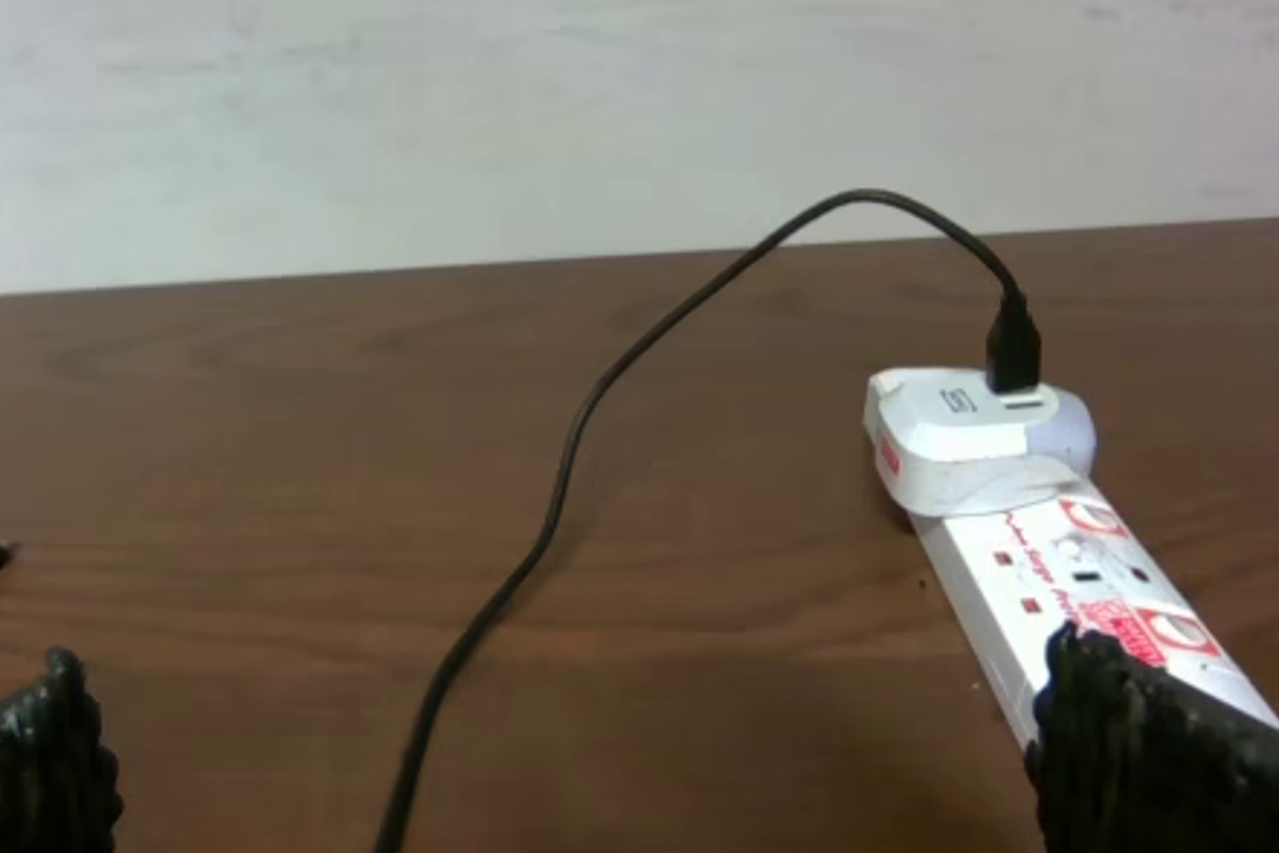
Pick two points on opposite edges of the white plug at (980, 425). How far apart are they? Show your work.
Actual span ≈ 5.1 cm
Opposite edges: (980, 372), (980, 512)
Span in pixels = 512 - 372 = 140 px
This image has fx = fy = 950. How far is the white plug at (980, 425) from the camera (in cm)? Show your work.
Depth = focal length · actual span / span in pixels = 950 · 5.1 / 140 = 34.6 cm
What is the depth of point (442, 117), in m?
0.561
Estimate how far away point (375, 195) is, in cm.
58.9
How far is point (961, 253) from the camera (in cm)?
56.8
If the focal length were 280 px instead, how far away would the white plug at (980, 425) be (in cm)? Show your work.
Depth = focal length · actual span / span in pixels = 280 · 5.1 / 140 = 10.2 cm
